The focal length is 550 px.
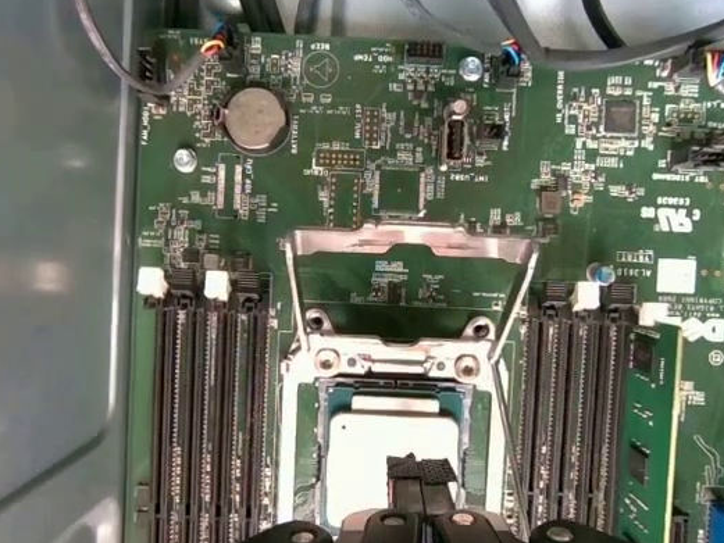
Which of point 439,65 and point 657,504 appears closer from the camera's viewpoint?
point 657,504

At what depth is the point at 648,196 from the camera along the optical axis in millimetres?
183

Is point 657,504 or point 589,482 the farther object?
point 589,482

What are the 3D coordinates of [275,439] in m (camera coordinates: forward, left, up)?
(0.189, 0.029, -0.057)

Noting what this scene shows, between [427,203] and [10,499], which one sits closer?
[10,499]

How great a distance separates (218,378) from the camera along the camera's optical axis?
0.186 metres

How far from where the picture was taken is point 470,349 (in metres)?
0.176

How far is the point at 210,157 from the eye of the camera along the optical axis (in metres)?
0.187

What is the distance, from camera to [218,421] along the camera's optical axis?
0.615 feet

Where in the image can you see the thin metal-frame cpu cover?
(413,242)

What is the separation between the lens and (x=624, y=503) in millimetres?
176

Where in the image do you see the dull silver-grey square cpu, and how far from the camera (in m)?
(356, 458), 0.180 m

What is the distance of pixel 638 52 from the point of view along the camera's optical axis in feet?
0.571

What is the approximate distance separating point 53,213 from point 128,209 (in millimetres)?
39

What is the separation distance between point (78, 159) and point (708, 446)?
0.223m

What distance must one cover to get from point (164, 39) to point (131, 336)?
0.101 metres

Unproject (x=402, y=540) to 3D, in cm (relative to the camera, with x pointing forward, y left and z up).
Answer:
(10.1, -0.7, -4.9)

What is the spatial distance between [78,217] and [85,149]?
20 millimetres

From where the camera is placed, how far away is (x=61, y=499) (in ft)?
0.515
